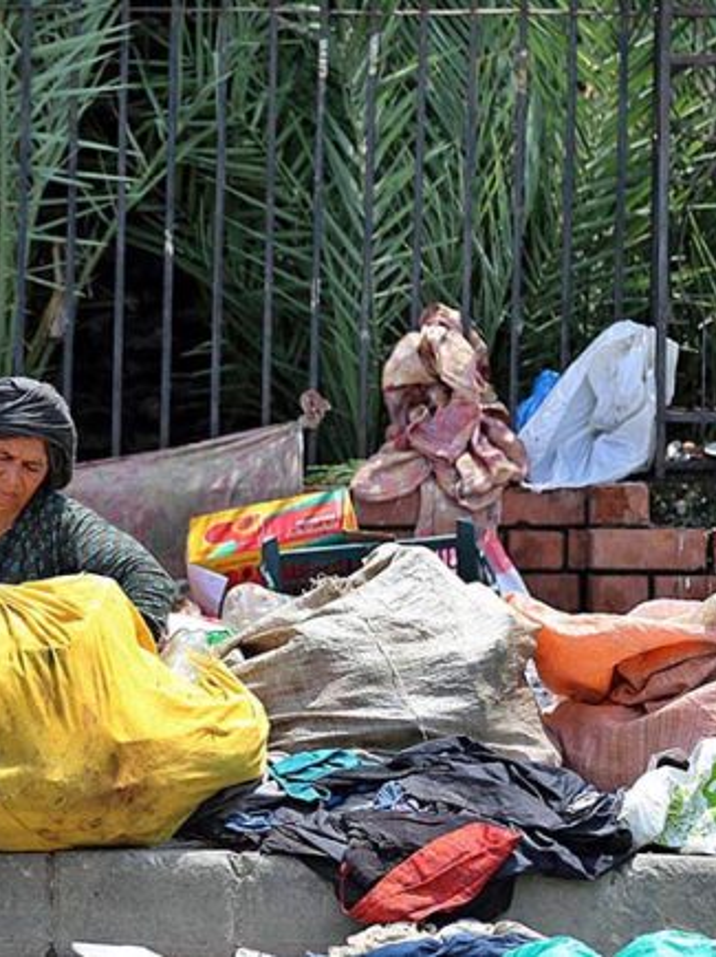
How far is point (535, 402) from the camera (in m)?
7.354
